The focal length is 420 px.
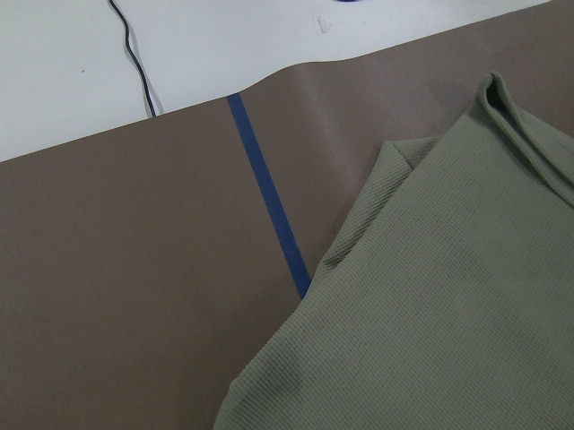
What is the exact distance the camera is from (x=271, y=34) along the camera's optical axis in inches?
18.81

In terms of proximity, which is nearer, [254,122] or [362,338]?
[362,338]

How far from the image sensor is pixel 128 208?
0.932 feet

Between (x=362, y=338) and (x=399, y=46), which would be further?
(x=399, y=46)

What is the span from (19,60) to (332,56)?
0.35m

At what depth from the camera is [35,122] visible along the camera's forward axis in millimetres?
434

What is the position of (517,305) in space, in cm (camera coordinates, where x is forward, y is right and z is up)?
(25.2, 13.9, -5.3)

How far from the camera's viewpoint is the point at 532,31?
33.5 centimetres

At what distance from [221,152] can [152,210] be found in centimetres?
6.3

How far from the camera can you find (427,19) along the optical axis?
483mm

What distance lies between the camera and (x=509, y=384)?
0.23m

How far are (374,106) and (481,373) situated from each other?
0.19 metres

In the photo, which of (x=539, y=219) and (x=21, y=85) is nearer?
(x=539, y=219)

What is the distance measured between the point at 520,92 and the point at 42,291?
14.29 inches

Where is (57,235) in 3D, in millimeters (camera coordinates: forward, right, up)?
(278, -153, -12)

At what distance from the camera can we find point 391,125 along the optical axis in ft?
1.00

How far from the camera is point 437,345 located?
24.4cm

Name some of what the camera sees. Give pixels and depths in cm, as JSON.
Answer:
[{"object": "shirt", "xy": [404, 152], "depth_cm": 29.5}]
